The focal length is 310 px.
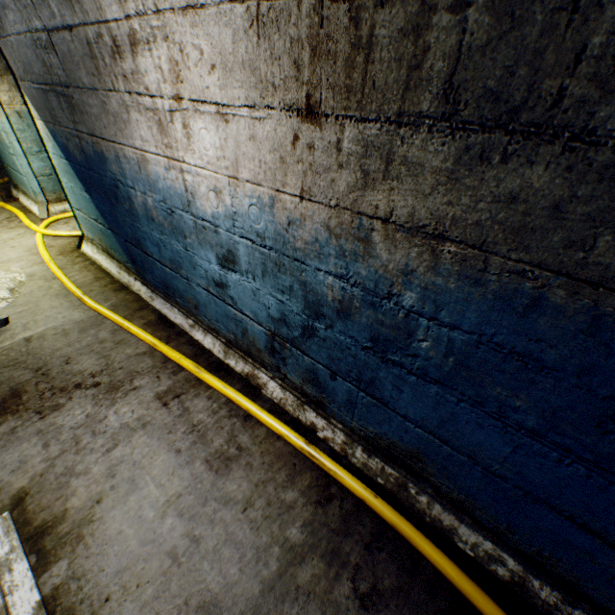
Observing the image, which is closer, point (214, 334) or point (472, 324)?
point (472, 324)

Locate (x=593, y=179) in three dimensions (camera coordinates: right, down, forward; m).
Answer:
(0.72, -0.32, 0.77)

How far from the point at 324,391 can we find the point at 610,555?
1.42 m

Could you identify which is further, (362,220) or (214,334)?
(214,334)

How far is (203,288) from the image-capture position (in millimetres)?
2531

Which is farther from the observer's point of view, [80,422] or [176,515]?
[80,422]

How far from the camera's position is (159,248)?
8.99 ft

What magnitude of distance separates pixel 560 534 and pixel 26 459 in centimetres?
300

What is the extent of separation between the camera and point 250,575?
157 centimetres

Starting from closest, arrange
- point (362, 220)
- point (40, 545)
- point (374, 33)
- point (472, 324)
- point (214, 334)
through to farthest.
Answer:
1. point (374, 33)
2. point (472, 324)
3. point (362, 220)
4. point (40, 545)
5. point (214, 334)

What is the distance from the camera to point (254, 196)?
1623 mm

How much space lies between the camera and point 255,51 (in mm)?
1226

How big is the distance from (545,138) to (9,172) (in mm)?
8208

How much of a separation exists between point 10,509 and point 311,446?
1787mm

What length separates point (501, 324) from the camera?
1.08 m

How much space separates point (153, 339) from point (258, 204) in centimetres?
188

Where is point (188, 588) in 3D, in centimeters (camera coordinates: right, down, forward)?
(-59, 139, 153)

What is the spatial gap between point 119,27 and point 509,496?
3.12 metres

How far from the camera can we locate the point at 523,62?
758 millimetres

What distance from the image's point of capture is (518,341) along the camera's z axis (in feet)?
3.51

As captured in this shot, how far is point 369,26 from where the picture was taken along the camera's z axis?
931mm

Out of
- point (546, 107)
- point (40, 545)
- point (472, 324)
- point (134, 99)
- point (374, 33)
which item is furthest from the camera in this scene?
point (134, 99)

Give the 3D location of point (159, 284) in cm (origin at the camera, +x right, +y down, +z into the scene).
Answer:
(-154, -23, 318)
